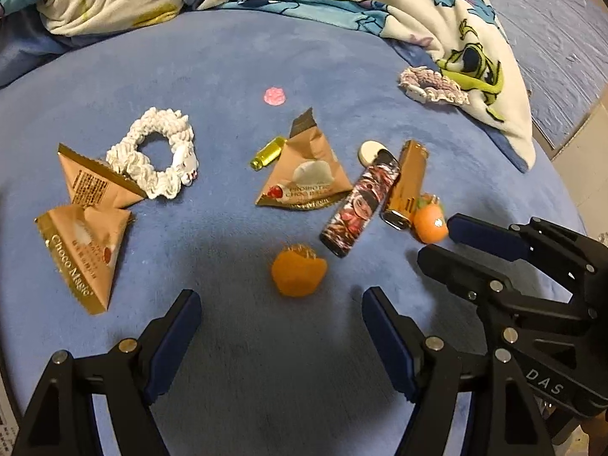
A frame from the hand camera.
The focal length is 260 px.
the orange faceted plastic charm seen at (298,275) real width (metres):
0.024
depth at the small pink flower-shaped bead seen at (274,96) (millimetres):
197
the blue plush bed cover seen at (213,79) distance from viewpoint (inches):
8.0
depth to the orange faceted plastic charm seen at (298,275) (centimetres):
11.3
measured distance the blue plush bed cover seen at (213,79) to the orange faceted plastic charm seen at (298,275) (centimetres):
18.9
